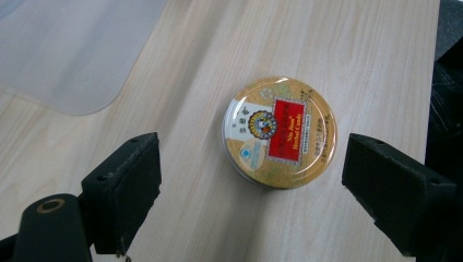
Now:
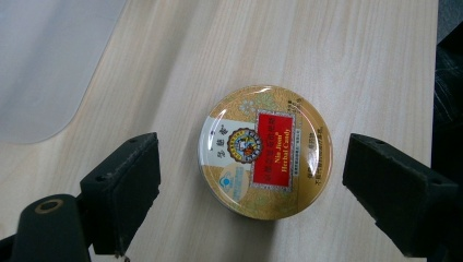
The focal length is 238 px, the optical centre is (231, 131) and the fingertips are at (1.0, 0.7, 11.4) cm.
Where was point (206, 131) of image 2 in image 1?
[231, 111]
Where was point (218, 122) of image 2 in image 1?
[241, 104]
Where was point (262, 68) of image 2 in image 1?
[279, 65]
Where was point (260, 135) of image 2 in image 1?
[276, 117]
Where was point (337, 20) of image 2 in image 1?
[347, 29]
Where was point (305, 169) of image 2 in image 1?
[313, 148]
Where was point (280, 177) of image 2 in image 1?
[291, 153]
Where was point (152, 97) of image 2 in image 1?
[183, 83]
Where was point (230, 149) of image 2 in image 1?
[251, 126]
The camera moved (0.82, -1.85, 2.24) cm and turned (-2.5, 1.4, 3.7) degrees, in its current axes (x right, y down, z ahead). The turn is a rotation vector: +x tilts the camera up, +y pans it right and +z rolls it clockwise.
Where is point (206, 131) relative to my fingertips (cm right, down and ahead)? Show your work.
In image 1: (231, 111)
Lens distortion: small
With the camera's turn undone = (231, 111) rotated by (2.5, -1.4, -3.7) degrees = (224, 101)
Parallax in y = 101 - 131 = -30 px
Pixels from centre = 101 - 131 = -30 px
Depth = (focal length * move down - pixels from centre * move ahead) / parallax = (238 * (-1.85) - (-30) * 2.24) / (-30) = (-440.3 - (-67.2)) / (-30) = -373.1 / (-30) = 12.4 cm
Right of the camera = (x - centre x) * depth / focal length = (206 - 231) * 12.4 / 238 = -1.3 cm
Down from the camera = (y - centre y) * depth / focal length = (131 - 131) * 12.4 / 238 = 0.0 cm
From the fingertips = (right, down, depth) - fingertips = (-1.3, 0.0, 12.4) - (1.0, 0.7, 11.4) = (-2.3, -0.7, 1.0) cm
Between the fingers? maybe
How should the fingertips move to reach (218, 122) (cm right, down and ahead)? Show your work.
In image 1: (241, 104)
Lens distortion: small
With the camera's turn undone = (241, 104) rotated by (2.5, -1.4, -3.7) degrees = (233, 93)
Parallax in y = 93 - 122 = -29 px
Pixels from centre = 93 - 131 = -38 px
Depth = (focal length * move down - pixels from centre * move ahead) / parallax = (238 * (-1.85) - (-38) * 2.24) / (-29) = (-440.3 - (-85.12)) / (-29) = -355.18 / (-29) = 12.2 cm
Right of the camera = (x - centre x) * depth / focal length = (218 - 231) * 12.2 / 238 = -0.7 cm
Down from the camera = (y - centre y) * depth / focal length = (122 - 131) * 12.2 / 238 = -0.5 cm
From the fingertips = (right, down, depth) - fingertips = (-0.7, -0.5, 12.2) - (1.0, 0.7, 11.4) = (-1.7, -1.2, 0.8) cm
Between the fingers? maybe
